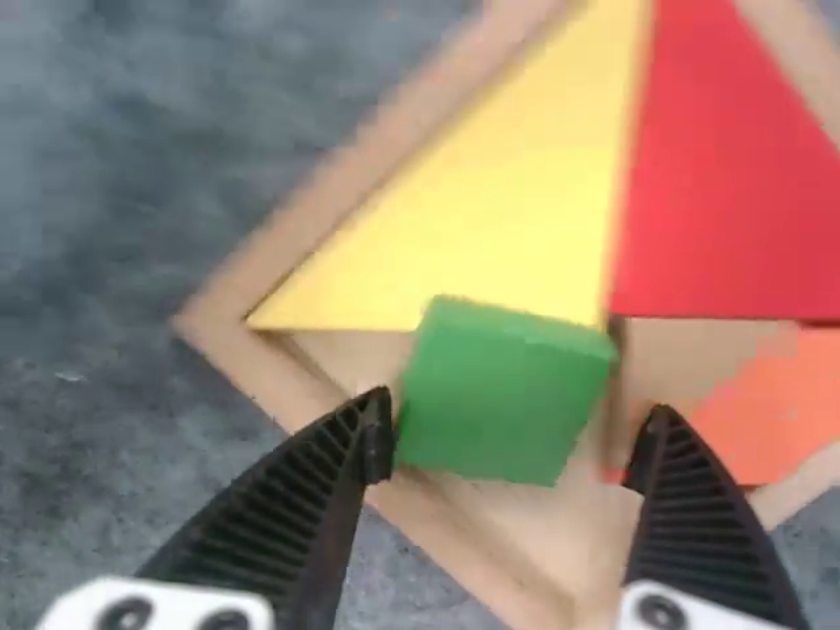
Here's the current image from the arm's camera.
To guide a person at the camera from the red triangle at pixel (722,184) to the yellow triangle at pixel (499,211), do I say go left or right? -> left
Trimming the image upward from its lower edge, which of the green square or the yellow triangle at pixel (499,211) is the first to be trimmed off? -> the green square
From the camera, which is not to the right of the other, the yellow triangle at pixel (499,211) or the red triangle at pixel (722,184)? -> the yellow triangle
